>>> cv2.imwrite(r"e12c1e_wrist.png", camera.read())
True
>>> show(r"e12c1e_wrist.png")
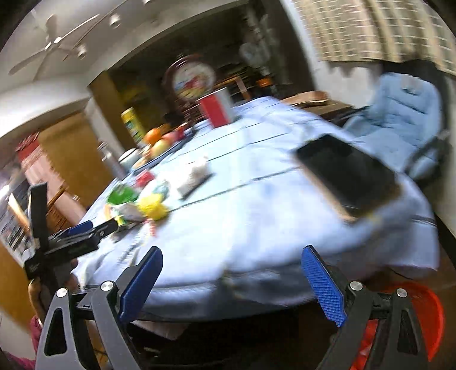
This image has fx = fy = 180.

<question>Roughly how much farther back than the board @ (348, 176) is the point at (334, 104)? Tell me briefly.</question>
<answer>The gap is 100.6 cm.</answer>
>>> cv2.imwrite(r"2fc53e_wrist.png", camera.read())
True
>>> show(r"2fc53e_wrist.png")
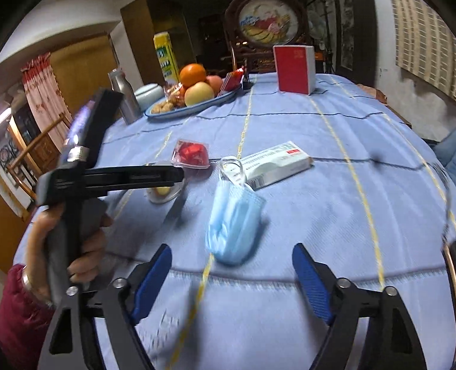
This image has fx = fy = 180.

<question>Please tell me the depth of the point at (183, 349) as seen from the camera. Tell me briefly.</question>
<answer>Its depth is about 9.3 cm.</answer>
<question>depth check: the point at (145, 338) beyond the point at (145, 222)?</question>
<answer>no</answer>
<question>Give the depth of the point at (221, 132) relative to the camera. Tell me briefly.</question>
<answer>Looks like 32.1 cm.</answer>
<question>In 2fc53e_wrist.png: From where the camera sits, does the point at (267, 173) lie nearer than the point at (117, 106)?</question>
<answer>no</answer>
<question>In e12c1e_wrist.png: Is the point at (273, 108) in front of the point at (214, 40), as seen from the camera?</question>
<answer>yes</answer>
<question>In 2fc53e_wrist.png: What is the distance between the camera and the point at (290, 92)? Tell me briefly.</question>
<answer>The depth is 44.7 cm.</answer>
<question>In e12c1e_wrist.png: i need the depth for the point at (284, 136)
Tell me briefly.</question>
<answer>Estimated at 36.6 cm.</answer>
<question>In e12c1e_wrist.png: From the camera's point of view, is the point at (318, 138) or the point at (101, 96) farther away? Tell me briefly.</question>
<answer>It's the point at (101, 96).</answer>
